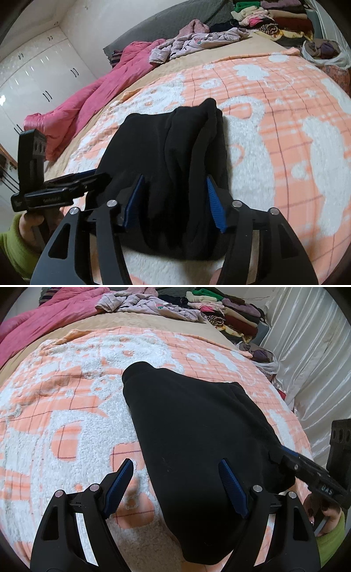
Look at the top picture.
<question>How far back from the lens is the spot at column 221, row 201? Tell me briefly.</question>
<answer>The camera is 7.9 centimeters from the spot at column 221, row 201.</answer>
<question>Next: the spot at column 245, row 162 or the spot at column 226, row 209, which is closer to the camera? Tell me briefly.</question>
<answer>The spot at column 226, row 209.</answer>
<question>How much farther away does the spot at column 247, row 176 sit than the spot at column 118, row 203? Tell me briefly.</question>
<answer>About 6.3 centimeters further away.</answer>
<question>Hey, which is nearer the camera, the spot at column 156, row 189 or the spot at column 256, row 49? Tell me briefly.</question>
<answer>The spot at column 156, row 189, it seems.</answer>
